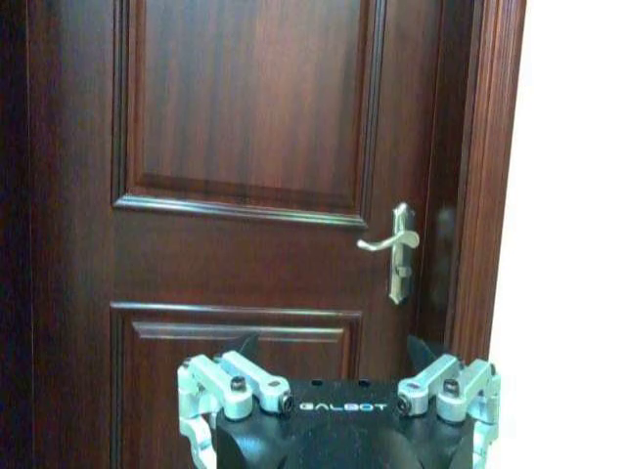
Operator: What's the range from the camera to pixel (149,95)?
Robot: approximately 0.518 m
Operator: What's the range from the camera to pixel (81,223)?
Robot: approximately 0.513 m
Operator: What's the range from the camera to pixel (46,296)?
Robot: approximately 0.511 m
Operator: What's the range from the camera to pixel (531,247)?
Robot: approximately 0.556 m
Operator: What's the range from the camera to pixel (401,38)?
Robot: approximately 0.584 m
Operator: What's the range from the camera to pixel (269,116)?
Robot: approximately 0.555 m
